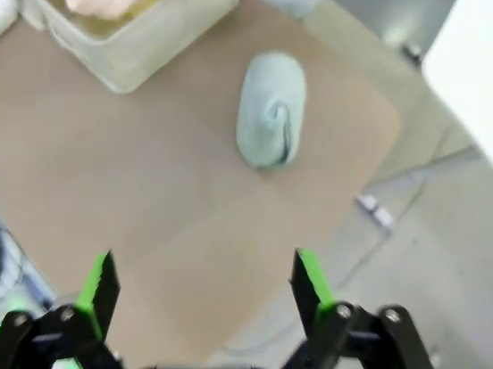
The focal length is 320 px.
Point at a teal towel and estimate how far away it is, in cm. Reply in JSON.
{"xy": [271, 77], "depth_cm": 40.8}
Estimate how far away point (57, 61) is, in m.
0.51
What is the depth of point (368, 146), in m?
0.48
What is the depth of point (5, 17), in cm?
48.8
